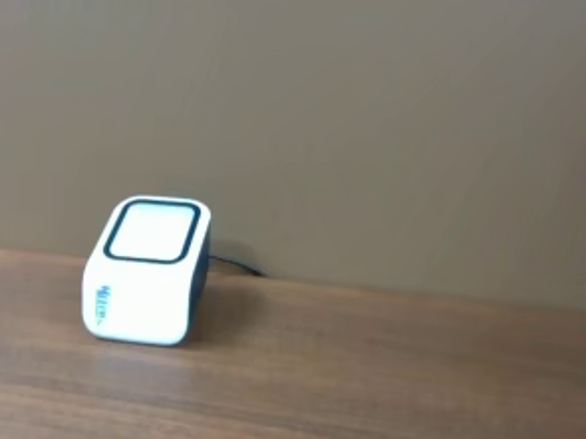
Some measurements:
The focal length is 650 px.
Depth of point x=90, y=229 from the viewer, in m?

approx. 0.66 m

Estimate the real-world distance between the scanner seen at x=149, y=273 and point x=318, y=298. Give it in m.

approx. 0.18 m

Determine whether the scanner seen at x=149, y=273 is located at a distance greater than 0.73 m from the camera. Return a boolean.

false

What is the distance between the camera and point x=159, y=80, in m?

approx. 0.60 m

